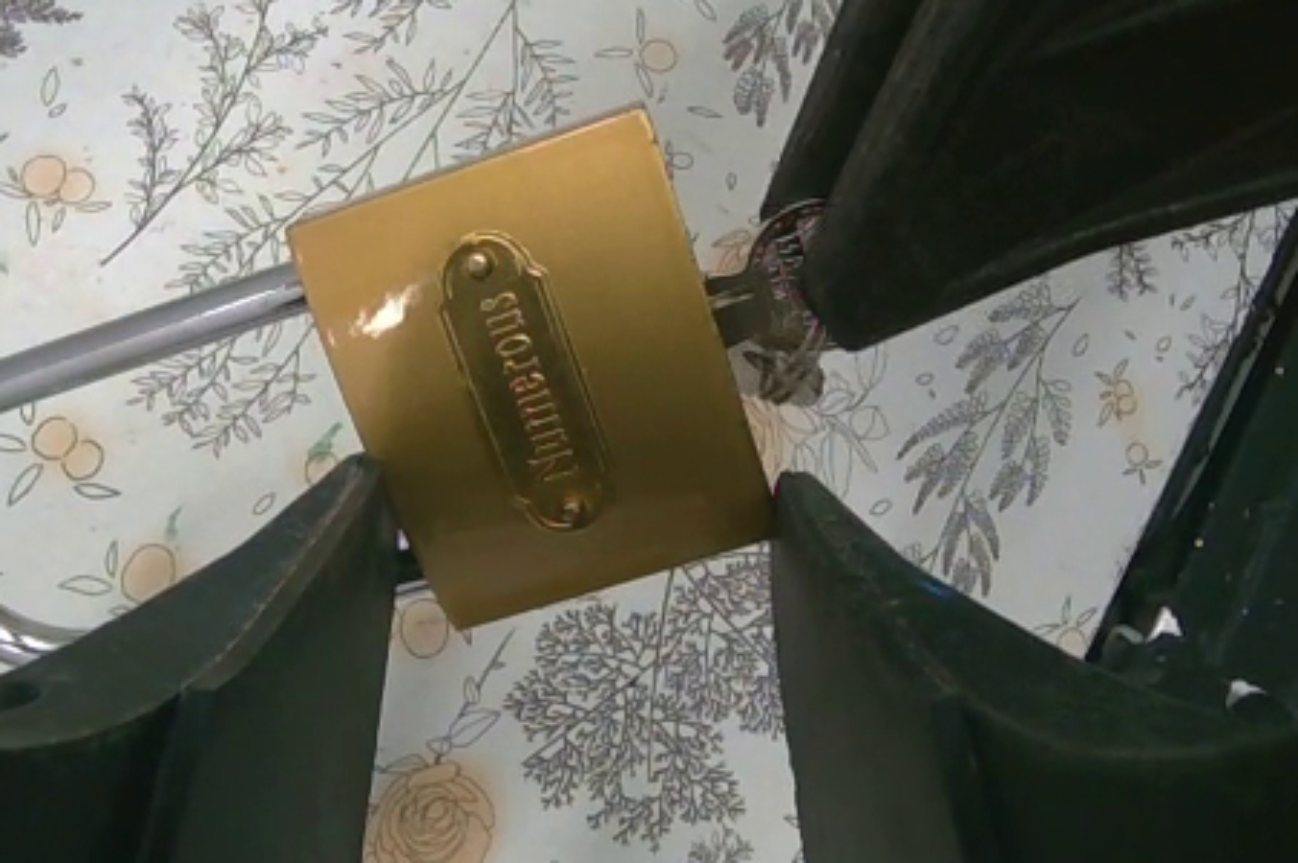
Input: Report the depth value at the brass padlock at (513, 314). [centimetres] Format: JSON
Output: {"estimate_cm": 13.2}
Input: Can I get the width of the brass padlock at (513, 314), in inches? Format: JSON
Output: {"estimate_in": 1.7}
